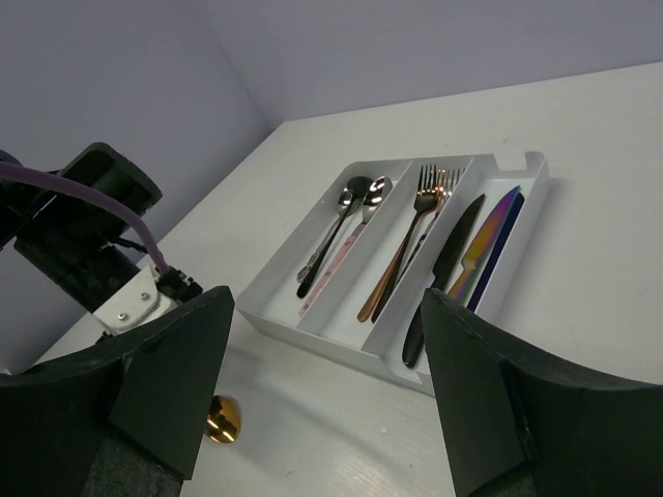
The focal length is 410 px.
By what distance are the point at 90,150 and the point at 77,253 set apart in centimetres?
8.5

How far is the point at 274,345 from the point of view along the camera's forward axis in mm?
429

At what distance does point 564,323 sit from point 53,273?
40.4 centimetres

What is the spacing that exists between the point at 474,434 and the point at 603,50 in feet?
1.921

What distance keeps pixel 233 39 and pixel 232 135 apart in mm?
198

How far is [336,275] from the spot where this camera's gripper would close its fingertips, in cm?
27.4

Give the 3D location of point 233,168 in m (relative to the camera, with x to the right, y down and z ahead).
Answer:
(-0.247, -0.178, 0.936)

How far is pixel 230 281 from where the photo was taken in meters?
0.560

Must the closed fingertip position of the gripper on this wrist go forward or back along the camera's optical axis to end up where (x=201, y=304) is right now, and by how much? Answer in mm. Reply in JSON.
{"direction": "back", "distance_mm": 27}

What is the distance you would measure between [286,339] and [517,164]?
1.017ft

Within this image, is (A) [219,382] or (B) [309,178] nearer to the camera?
(A) [219,382]

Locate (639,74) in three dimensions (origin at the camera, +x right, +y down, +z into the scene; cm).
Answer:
(35.8, -20.6, 48.2)

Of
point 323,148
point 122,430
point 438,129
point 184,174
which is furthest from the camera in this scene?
point 184,174

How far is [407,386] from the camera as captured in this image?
12.80 inches

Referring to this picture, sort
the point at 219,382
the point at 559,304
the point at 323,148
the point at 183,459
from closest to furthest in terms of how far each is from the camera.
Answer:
the point at 183,459, the point at 559,304, the point at 219,382, the point at 323,148

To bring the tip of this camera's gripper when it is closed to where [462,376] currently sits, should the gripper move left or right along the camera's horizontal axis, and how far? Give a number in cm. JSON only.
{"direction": "right", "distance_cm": 3.6}

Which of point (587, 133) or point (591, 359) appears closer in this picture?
point (591, 359)

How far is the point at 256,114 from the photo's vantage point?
0.969 meters

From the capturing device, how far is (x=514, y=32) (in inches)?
21.41

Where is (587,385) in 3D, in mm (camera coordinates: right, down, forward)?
(37, 21, 61)

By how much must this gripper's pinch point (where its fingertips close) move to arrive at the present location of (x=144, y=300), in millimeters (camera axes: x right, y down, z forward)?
(-137, 21, 145)

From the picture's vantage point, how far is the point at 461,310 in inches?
4.65

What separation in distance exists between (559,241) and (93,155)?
0.406 metres

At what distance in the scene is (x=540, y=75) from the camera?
0.566m

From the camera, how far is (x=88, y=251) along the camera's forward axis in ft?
1.080

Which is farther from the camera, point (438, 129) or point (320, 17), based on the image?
point (320, 17)

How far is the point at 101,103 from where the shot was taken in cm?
72.5
